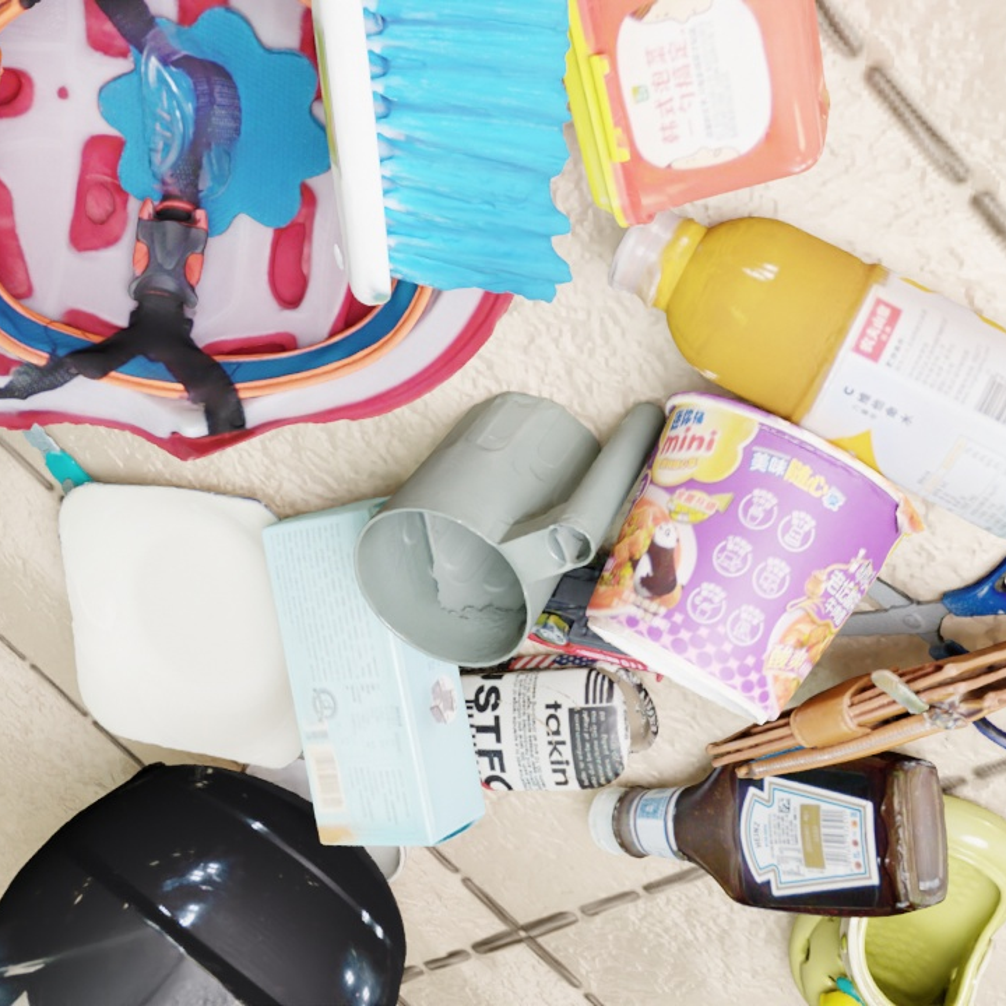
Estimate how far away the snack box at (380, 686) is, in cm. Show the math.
Opposite edges: (340, 507), (408, 846)
True size ≈ 17.8 cm
Size in pixels = √((408 - 340)² + (846 - 507)²) = 346 px
Focal length ≈ 1280 px
Depth = focal length · true size / size in pixels = 1280 · 17.8 / 346 = 65.8 cm
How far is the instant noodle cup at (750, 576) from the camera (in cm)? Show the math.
Opposite edges: (808, 431), (670, 678)
True size ≈ 11.1 cm
Size in pixels = √((808 - 670)² + (678 - 431)²) = 283 px
Depth = focal length · true size / size in pixels = 1280 · 11.1 / 283 = 50.2 cm
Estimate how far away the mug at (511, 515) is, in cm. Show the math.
Opposite edges: (652, 402), (438, 658)
True size ≈ 14.6 cm
Size in pixels = √((652 - 438)² + (658 - 402)²) = 334 px
Depth = focal length · true size / size in pixels = 1280 · 14.6 / 334 = 56.0 cm
